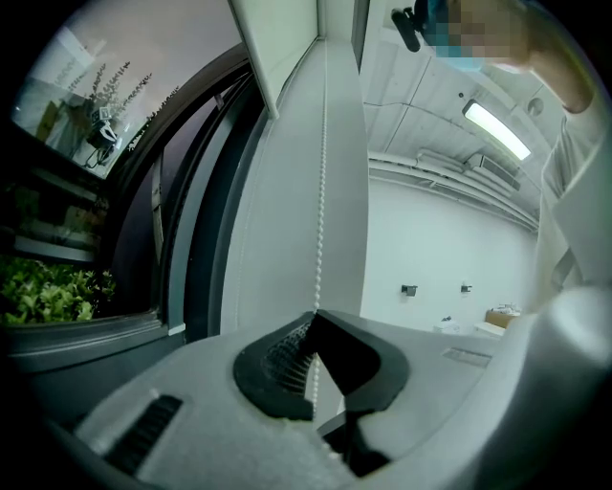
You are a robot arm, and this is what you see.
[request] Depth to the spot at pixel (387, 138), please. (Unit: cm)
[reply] 137.7 cm from the camera.
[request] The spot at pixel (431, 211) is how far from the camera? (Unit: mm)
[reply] It's 1643 mm away.
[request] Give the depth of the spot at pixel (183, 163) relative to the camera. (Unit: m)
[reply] 0.175 m, roughly.
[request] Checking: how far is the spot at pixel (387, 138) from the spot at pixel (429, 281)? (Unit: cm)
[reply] Looks like 187.9 cm.
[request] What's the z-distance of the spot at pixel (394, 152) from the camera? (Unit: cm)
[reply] 154.5 cm or so.
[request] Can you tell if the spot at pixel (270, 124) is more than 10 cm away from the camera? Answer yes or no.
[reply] Yes.
